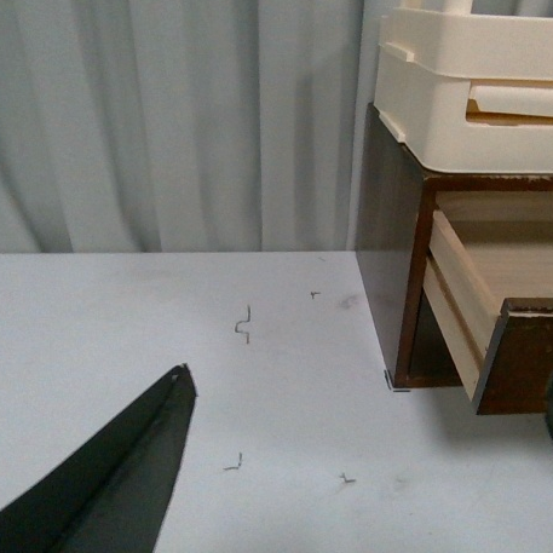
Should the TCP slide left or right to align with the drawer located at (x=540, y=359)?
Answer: right
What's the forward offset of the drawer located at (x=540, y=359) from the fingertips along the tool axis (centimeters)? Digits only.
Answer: 12.2
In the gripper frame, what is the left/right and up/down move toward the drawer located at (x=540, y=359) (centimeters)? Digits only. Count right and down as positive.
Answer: (11.2, 10.2)
